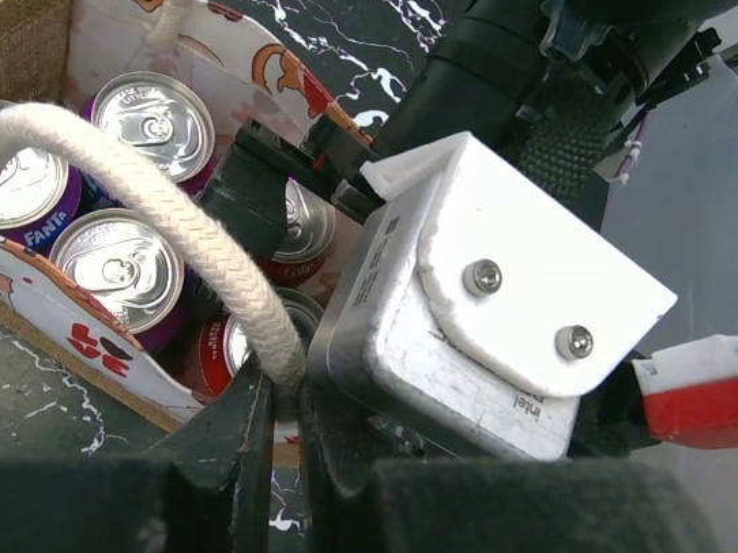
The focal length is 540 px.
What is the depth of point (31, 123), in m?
0.107
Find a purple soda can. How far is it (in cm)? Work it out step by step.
Position in the image: (109, 249)
Edge pixels: (76, 220), (183, 320)
Size in the image = √((183 − 76)² + (320 − 220)²) = 146 px
True size ≈ 6.0 cm
Distance = focal length × true size / size in the image = 540 × 6.0 / 146 = 22.2 cm
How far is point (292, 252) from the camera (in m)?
0.260
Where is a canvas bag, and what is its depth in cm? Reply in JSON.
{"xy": [59, 32], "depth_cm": 23.0}
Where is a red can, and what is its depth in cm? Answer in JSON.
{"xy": [300, 256], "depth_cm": 26.2}
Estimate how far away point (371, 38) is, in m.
0.444
